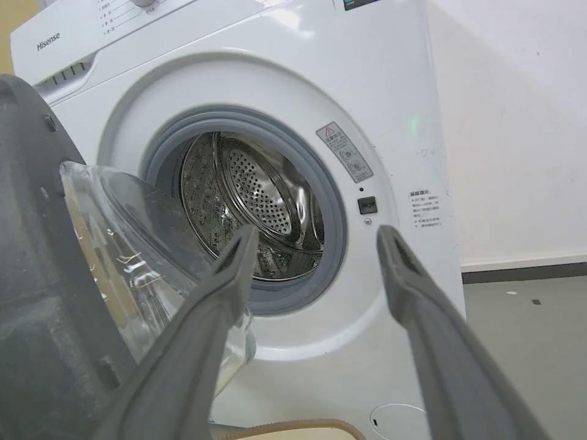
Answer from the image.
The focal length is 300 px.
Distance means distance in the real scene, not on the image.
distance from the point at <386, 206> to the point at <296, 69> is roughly 7 in
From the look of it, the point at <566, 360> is 22 in from the camera.
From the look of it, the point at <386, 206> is 14 in from the camera.
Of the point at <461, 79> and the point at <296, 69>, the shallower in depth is the point at <296, 69>.
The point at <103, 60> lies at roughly 16 in from the camera.
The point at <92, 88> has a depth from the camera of 17 in.
